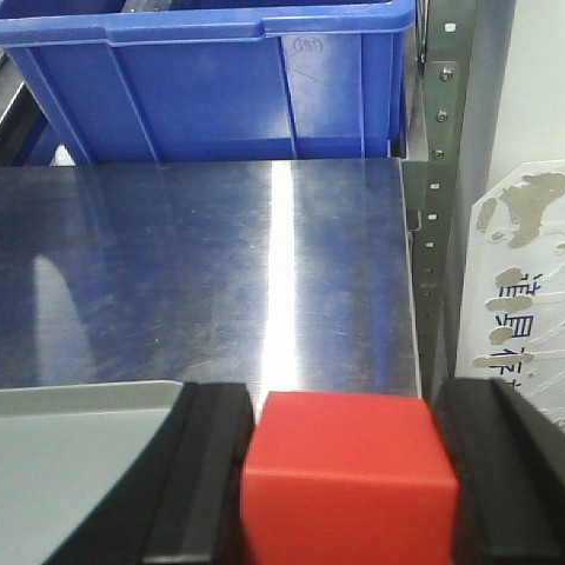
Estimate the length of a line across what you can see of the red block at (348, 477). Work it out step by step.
Physical span ≈ 3.2 cm
Opposite edges: (241, 477), (456, 477)
Span in the image = 456 - 241 = 215 px
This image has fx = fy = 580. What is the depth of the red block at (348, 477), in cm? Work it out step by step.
Distance = focal length * physical span / span in the image = 580 * 3.2 / 215 = 8.6 cm
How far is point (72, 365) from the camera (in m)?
0.394
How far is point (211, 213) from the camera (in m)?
0.508
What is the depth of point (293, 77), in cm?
50.3
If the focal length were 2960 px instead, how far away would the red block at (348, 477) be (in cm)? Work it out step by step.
Distance = focal length * physical span / span in the image = 2960 * 3.2 / 215 = 44.1 cm
